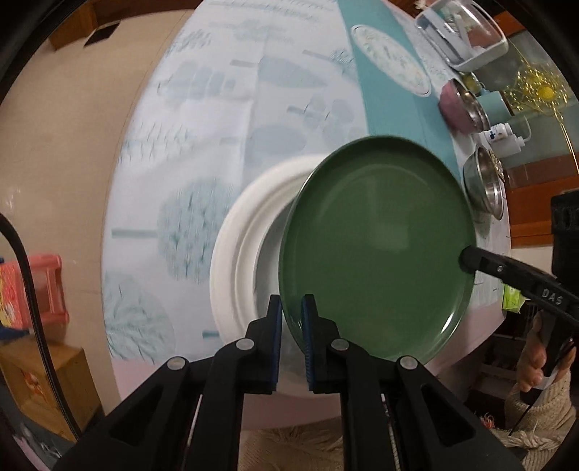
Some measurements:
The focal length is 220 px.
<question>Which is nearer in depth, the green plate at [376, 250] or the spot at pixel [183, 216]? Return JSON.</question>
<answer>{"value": "green plate at [376, 250]"}</answer>
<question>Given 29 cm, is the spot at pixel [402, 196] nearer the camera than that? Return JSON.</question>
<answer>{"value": true}</answer>
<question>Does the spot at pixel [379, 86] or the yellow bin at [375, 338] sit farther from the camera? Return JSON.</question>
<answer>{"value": null}</answer>
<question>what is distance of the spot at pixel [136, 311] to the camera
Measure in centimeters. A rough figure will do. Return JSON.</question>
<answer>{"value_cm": 15}</answer>
